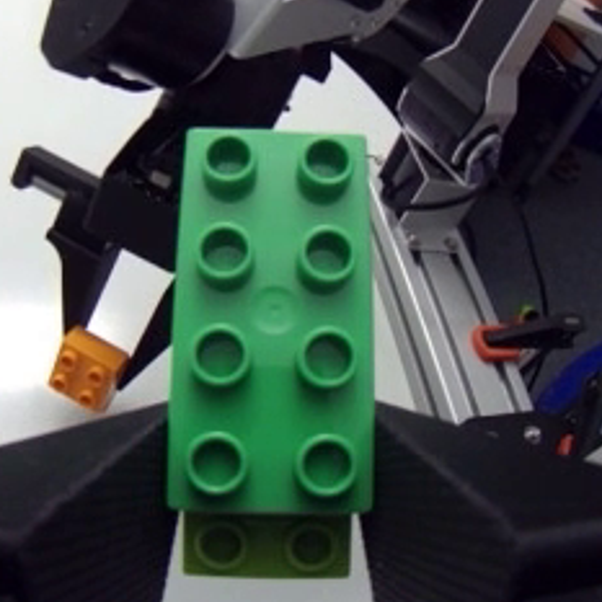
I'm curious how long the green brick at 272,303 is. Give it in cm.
6.4 cm
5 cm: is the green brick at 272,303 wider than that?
no
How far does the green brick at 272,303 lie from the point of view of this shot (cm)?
9.4 cm
